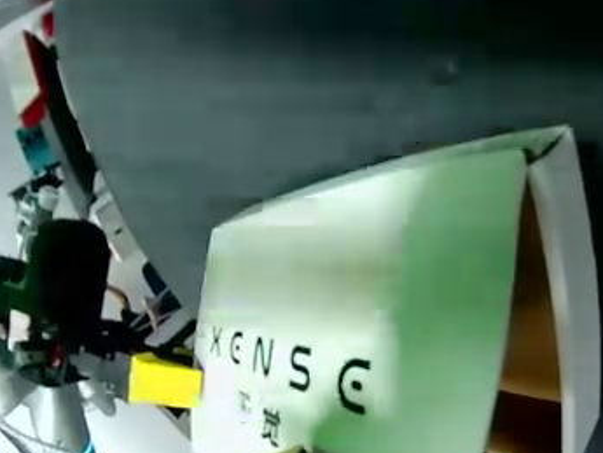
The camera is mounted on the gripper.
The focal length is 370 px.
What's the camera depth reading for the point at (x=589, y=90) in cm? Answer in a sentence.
I'd estimate 8 centimeters.
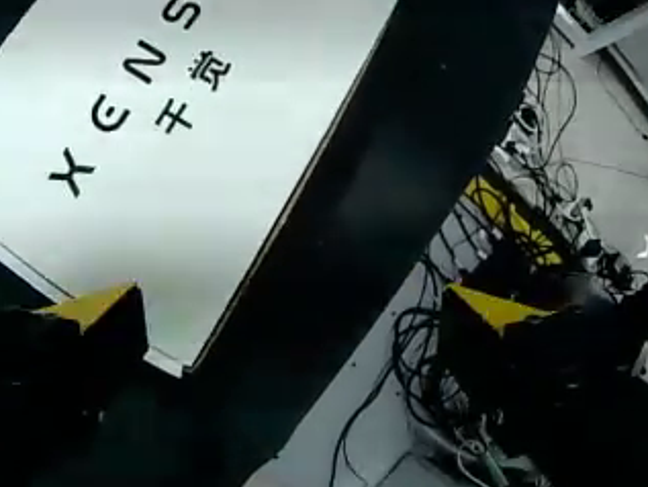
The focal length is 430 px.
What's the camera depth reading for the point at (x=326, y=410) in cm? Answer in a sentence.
I'd estimate 92 centimeters.
